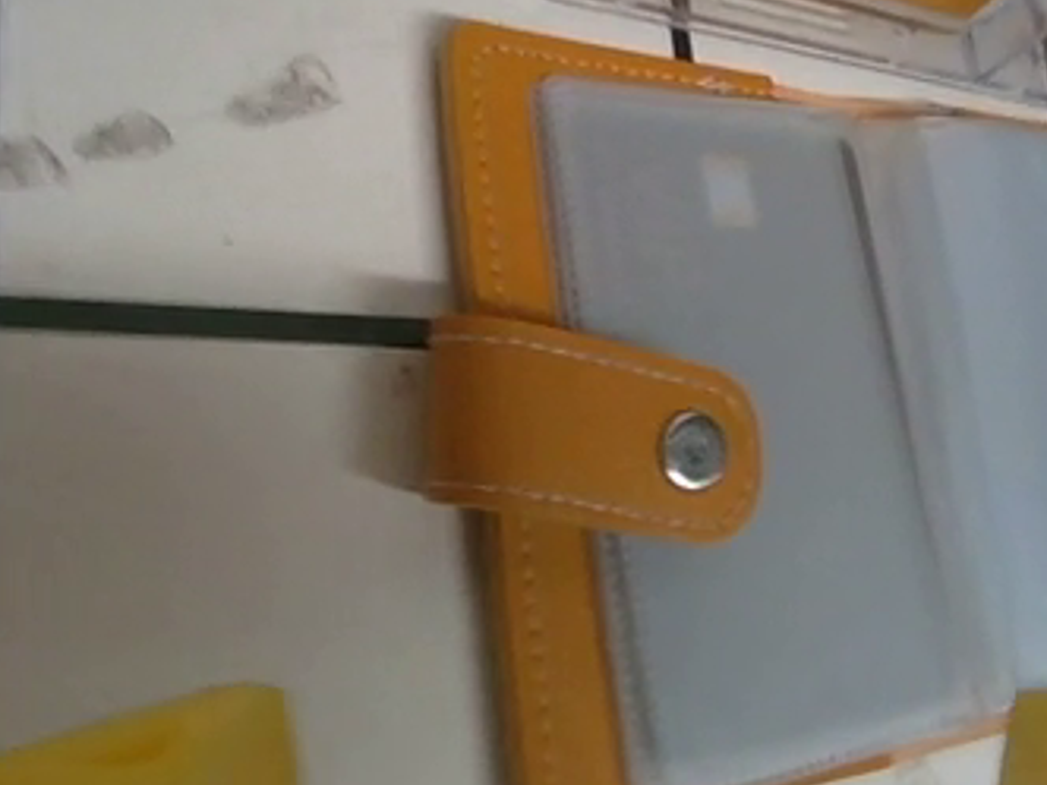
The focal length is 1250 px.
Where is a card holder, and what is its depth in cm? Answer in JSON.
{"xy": [704, 244], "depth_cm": 17.4}
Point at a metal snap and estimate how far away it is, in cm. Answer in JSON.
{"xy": [695, 442], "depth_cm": 15.0}
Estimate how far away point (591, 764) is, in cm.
14.5
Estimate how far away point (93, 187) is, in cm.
13.5
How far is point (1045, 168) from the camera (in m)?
0.223
